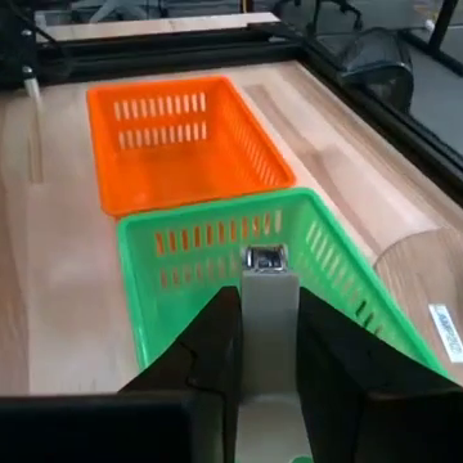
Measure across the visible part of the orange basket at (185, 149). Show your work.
Real span ≈ 11.3 cm
Edges: (94, 154), (258, 125)
Span in pixels = √((258 − 94)² + (154 − 125)²) = 167 px
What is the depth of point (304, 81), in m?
0.476
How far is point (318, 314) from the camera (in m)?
0.087
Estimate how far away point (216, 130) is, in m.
0.358
